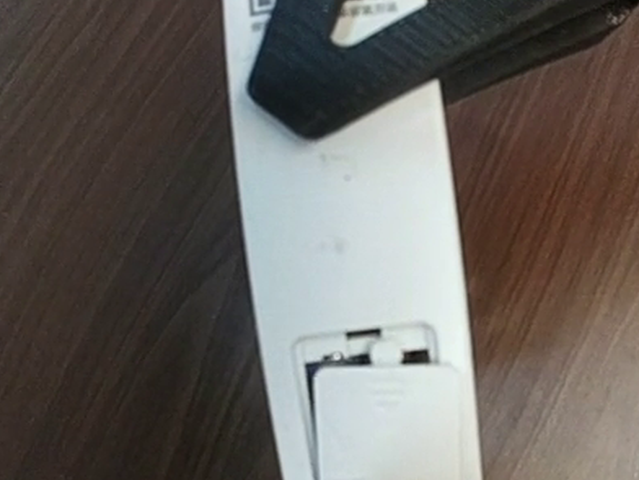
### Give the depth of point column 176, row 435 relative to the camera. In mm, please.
232 millimeters

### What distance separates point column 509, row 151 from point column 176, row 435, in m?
0.202 meters

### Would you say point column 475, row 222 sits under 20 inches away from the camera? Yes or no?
yes

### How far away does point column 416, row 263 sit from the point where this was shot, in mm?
86 millimeters

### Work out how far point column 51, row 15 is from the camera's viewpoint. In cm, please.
35.7 centimeters

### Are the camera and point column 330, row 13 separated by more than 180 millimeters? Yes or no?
no

